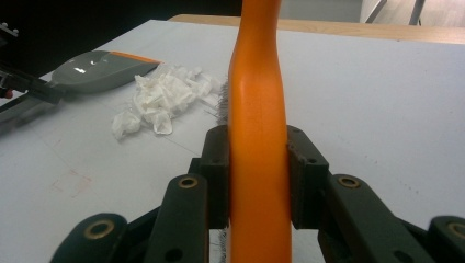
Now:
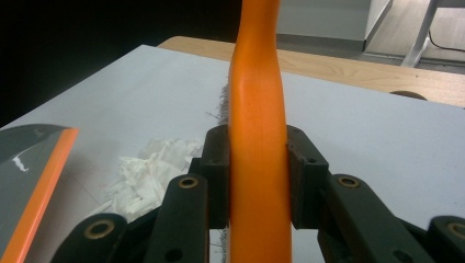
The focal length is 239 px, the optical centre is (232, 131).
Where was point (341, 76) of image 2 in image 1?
[315, 32]
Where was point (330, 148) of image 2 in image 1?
[296, 70]
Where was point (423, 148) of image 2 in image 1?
[364, 65]
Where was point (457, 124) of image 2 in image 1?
[391, 50]
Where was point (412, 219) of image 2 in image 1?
[346, 101]
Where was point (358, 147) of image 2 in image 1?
[316, 68]
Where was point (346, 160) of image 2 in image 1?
[306, 75]
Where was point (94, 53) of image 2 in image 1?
[110, 24]
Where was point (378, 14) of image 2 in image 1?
[373, 8]
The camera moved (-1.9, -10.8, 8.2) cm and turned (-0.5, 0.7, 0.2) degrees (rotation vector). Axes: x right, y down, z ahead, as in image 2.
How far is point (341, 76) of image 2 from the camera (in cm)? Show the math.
Match in image 1: (315, 32)
Lens distortion: small
With the camera's turn undone = (315, 32) rotated by (0.5, -0.7, -0.2) degrees = (312, 30)
Shift in y = 30 - 76 = -46 px
Pixels from centre = 30 - 131 = -101 px
Depth = (focal length * move down - pixels from centre * move ahead) / shift = (239 * (-10.8) - (-101) * 8.2) / (-46) = (-2581.2 - (-828.2)) / (-46) = -1753 / (-46) = 38.1 cm
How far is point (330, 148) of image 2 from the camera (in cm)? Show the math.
Match in image 1: (296, 70)
Lens distortion: small
With the camera's turn undone = (296, 70) rotated by (0.5, -0.7, -0.2) degrees = (293, 68)
Shift in y = 68 - 148 = -80 px
Pixels from centre = 68 - 131 = -63 px
Depth = (focal length * move down - pixels from centre * move ahead) / shift = (239 * (-10.8) - (-63) * 8.2) / (-80) = (-2581.2 - (-516.6)) / (-80) = -2064.6 / (-80) = 25.8 cm
